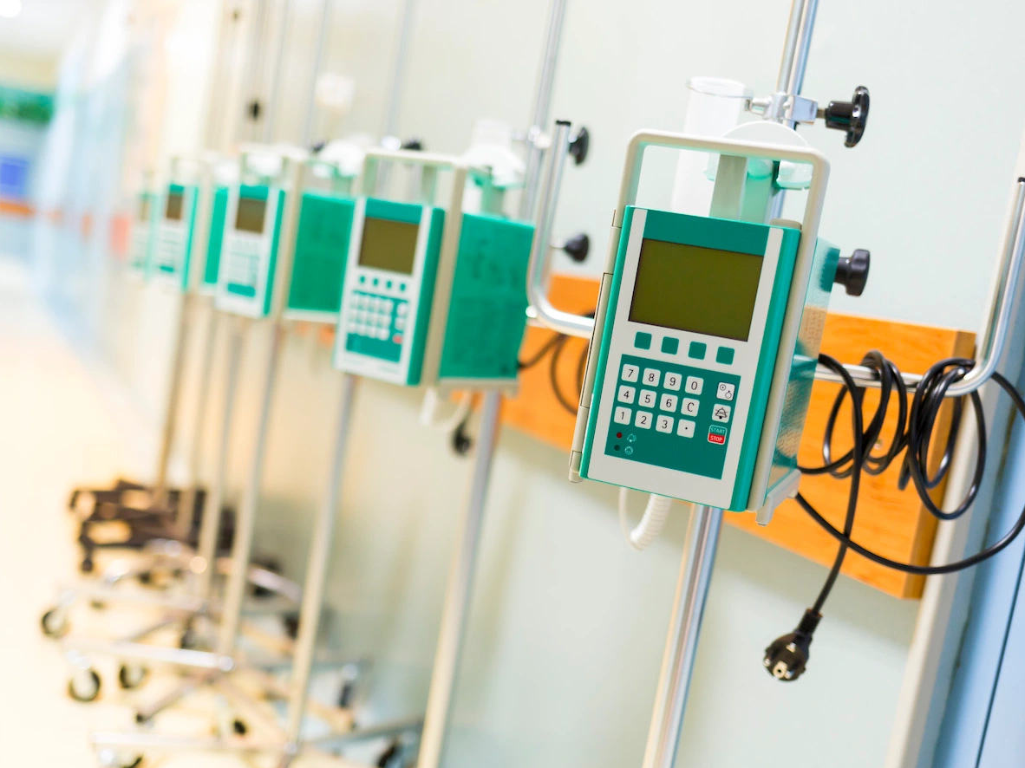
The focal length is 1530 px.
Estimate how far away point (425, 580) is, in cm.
225.2
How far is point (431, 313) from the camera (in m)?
1.539
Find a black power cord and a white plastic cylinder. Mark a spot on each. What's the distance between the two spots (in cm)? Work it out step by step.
Black power cord: at (912, 471), depth ≈ 117.9 cm
White plastic cylinder: at (705, 121), depth ≈ 123.2 cm
Difference in the image plane ≈ 31.9 cm
Depth difference = 123.2 − 117.9 = 5.3 cm
Total distance = √(difference in the image plane² + depth difference²) = √(31.9² + 5.3²) = 32.3 cm
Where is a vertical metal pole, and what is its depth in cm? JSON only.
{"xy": [317, 567], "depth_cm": 202.6}
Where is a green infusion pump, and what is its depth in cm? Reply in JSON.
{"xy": [709, 348], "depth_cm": 107.3}
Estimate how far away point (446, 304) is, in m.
1.532
